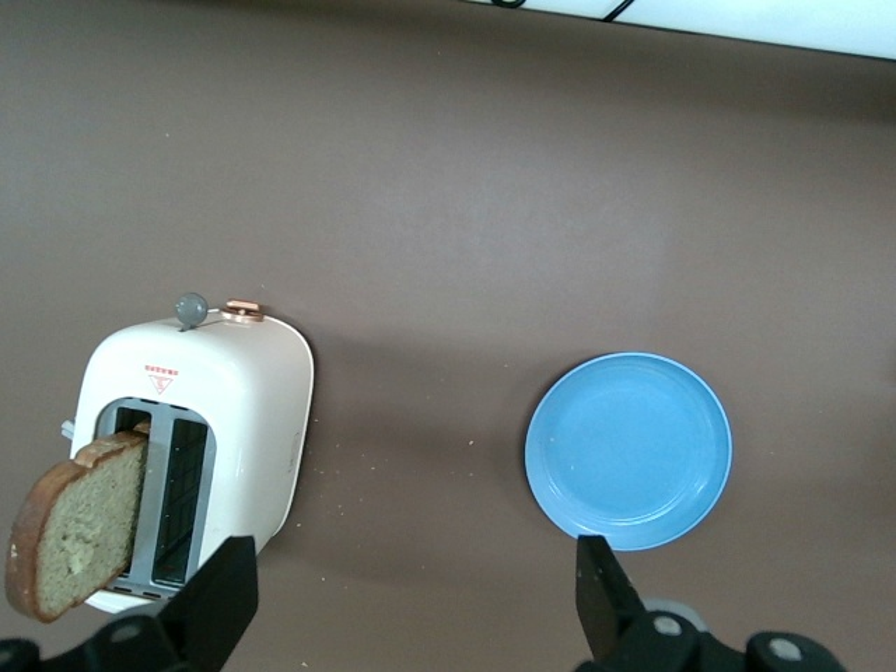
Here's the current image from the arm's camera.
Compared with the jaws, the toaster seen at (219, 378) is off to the left.
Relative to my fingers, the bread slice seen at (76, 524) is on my left.
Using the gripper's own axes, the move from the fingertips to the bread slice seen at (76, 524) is 22.8 centimetres to the left, 6.9 centimetres down and 17.0 centimetres forward.
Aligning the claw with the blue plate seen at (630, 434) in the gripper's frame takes 18.6 centimetres to the right and 6.2 centimetres down.
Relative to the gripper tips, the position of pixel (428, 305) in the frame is higher.
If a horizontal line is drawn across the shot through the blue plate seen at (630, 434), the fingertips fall below it.
